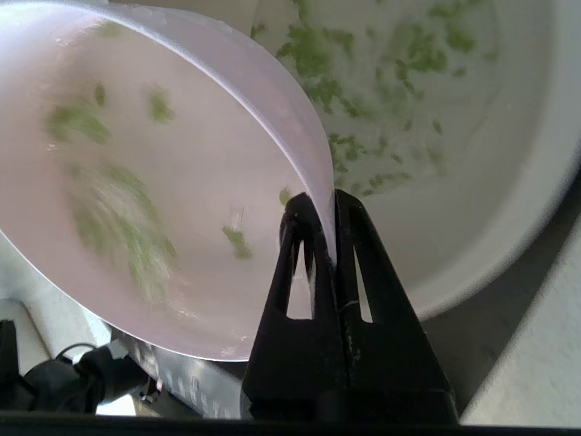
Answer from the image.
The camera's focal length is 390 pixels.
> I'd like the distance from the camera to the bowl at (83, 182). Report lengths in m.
Around 0.189 meters.
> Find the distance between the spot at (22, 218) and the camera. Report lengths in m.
0.173 meters.
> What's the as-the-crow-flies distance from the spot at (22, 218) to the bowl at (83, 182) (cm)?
approx 3.1 centimeters
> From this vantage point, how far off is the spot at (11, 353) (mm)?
Around 450 millimeters.
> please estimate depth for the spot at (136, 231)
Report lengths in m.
It's 0.201 meters away.
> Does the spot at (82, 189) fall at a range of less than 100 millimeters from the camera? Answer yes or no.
No
